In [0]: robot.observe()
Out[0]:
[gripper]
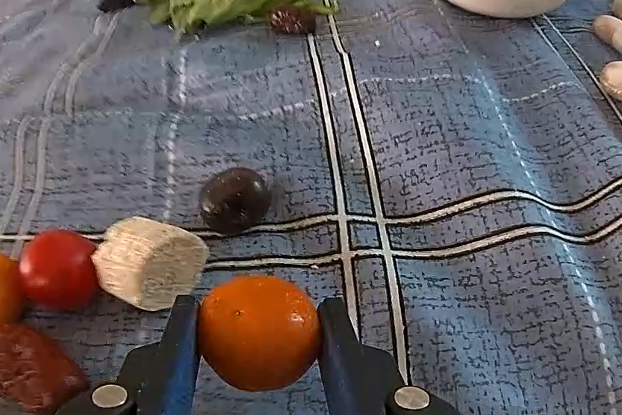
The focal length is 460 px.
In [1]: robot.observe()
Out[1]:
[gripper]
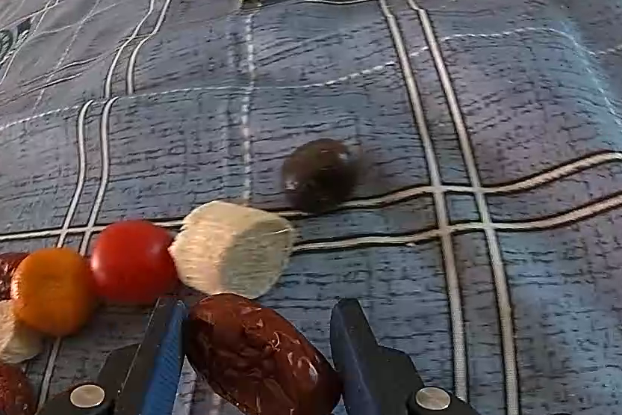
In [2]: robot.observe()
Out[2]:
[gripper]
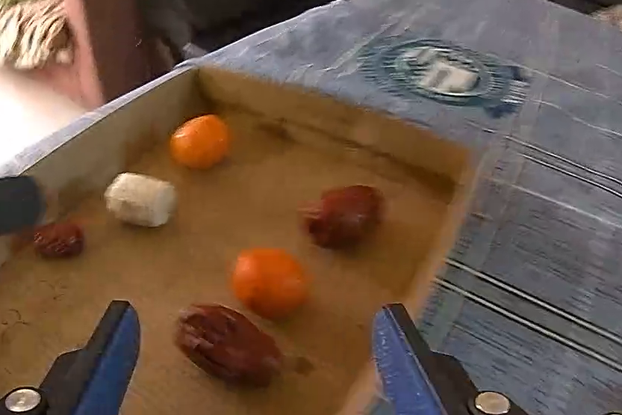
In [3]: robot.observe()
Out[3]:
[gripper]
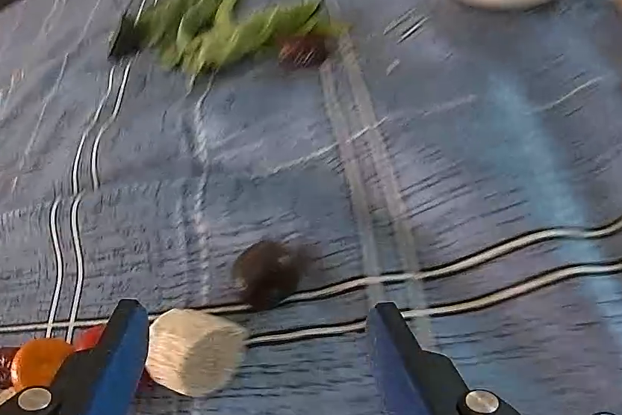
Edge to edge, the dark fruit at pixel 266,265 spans 2.3 cm.
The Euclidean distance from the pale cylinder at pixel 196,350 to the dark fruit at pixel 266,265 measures 4.1 cm.
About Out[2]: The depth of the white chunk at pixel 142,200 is 23.3 cm.
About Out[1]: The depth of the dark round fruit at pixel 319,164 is 15.0 cm.
